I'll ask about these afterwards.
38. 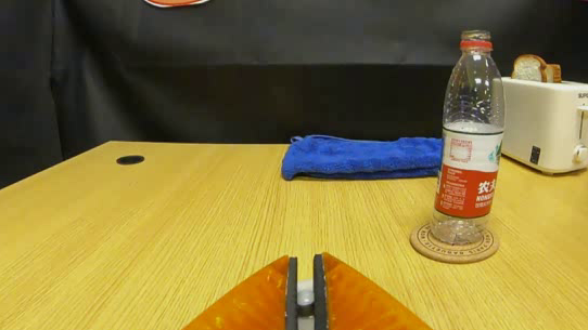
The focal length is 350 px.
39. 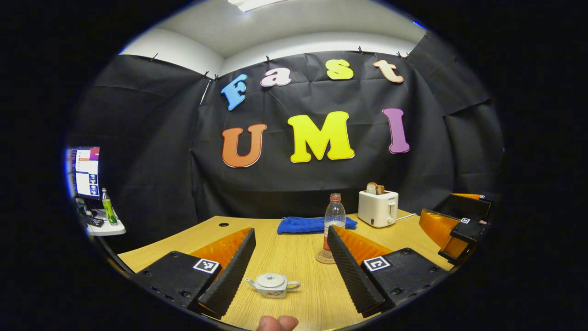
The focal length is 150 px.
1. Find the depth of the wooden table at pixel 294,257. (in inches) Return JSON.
{"result_in": 14.2}
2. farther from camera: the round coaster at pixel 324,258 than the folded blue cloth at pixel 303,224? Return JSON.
{"result": false}
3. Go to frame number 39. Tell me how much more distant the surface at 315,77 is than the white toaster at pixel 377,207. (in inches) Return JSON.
{"result_in": 11.4}
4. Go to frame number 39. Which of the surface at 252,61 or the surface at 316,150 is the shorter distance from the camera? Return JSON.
{"result": "surface at 316,150"}
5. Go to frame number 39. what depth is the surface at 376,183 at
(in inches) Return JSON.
{"result_in": 26.4}
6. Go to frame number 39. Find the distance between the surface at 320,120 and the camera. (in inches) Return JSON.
{"result_in": 29.3}
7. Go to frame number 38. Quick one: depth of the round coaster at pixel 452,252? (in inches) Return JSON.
{"result_in": 10.9}
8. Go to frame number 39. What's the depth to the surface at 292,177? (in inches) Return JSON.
{"result_in": 29.2}
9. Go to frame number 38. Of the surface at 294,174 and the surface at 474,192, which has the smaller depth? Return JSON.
{"result": "surface at 474,192"}
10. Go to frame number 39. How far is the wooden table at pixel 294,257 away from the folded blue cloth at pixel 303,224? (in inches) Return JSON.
{"result_in": 9.4}
